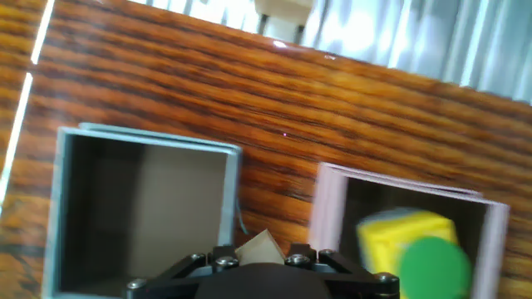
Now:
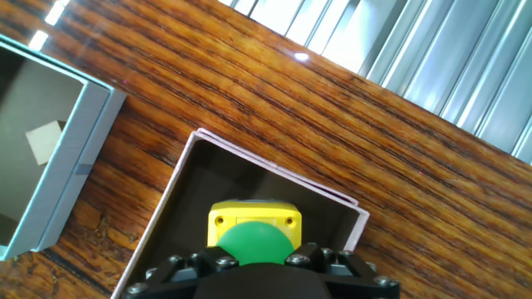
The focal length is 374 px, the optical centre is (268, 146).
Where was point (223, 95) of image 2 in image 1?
[327, 127]
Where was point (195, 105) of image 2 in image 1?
[306, 142]
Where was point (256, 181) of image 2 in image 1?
[380, 196]
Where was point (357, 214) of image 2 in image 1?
[487, 204]
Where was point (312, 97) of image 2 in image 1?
[406, 110]
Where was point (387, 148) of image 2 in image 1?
[482, 137]
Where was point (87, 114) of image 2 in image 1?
[234, 175]
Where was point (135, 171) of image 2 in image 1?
[269, 212]
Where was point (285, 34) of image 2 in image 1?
[367, 59]
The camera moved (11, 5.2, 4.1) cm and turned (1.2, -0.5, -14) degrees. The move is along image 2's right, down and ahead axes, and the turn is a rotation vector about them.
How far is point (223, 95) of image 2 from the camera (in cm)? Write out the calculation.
Same point in image 1: (327, 127)
Lens distortion: small
Without the rotation = (327, 127) rotated by (-1.2, 0.5, 14) degrees = (332, 150)
Disparity in x = 332 - 223 = 109 px
Pixels from centre = 332 - 268 = 64 px
Depth = (focal length × move right - pixels from centre × move ahead) / disparity = (374 × 11 - 64 × 4.1) / 109 = (4114 - 262.4) / 109 = 3851.6 / 109 = 35.3 cm
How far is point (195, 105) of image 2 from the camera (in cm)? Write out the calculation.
Same point in image 1: (306, 142)
Lens distortion: small
Without the rotation = (306, 142) rotated by (-1.2, 0.5, 14) degrees = (308, 159)
Disparity in x = 308 - 195 = 113 px
Pixels from centre = 308 - 268 = 40 px
Depth = (focal length × move right - pixels from centre × move ahead) / disparity = (374 × 11 - 40 × 4.1) / 113 = (4114 - 164) / 113 = 3950 / 113 = 35.0 cm
